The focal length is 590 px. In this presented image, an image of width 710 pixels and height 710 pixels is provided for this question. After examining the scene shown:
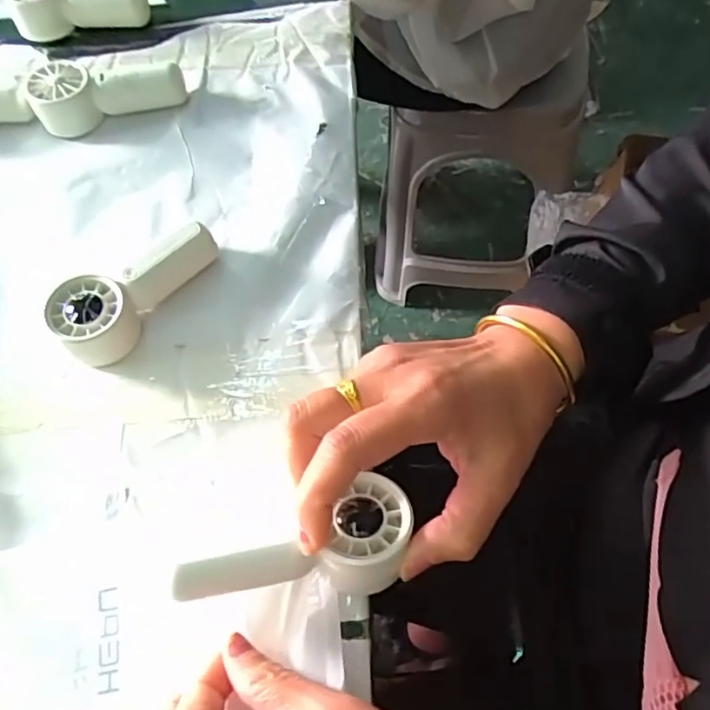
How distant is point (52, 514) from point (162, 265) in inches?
6.04

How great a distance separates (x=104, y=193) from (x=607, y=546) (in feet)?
1.327

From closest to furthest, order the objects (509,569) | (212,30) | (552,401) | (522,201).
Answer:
1. (552,401)
2. (509,569)
3. (212,30)
4. (522,201)

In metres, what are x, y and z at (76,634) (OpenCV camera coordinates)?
(-0.137, 0.137, 0.289)

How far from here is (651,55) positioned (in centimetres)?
150.1

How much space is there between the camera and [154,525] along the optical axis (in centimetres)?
31.0

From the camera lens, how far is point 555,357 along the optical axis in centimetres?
29.5

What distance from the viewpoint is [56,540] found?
0.309m

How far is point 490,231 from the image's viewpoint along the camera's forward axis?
4.319 feet

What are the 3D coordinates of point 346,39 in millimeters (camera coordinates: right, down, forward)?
(-7, -256, 479)

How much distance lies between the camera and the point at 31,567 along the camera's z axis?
30.3 centimetres

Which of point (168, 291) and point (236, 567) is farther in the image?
point (168, 291)

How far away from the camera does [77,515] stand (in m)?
0.315

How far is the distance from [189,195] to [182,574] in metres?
0.267

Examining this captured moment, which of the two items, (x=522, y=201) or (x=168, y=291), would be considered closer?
(x=168, y=291)

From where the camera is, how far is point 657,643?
299 mm

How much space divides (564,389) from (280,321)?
17.0 centimetres

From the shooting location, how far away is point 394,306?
1.217 meters

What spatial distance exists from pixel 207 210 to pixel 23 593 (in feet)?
0.844

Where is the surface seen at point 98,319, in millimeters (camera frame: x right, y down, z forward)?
(-147, -20, 338)

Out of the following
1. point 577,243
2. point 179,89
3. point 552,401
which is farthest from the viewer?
point 179,89

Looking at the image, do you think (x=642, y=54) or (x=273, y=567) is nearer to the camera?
(x=273, y=567)

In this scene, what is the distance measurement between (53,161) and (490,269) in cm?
78.8
